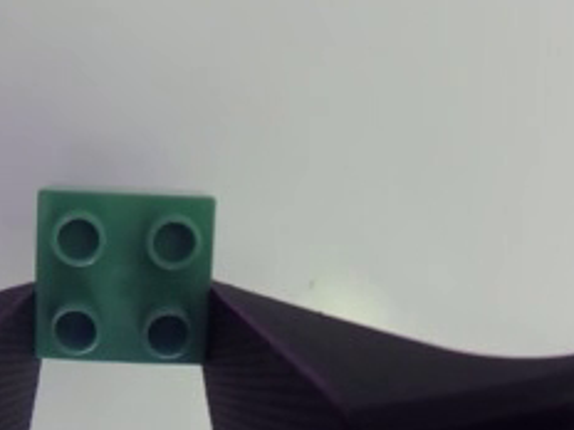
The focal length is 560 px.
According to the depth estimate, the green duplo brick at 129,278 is 10 cm from the camera.
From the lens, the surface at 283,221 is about 16 cm away.
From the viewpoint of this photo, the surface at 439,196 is 18 cm away.
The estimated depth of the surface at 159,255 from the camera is 10 cm.
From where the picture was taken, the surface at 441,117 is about 18 cm away.
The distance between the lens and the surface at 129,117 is 15 cm.
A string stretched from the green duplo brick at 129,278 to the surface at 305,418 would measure 5 cm.
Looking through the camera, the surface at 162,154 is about 15 cm away.
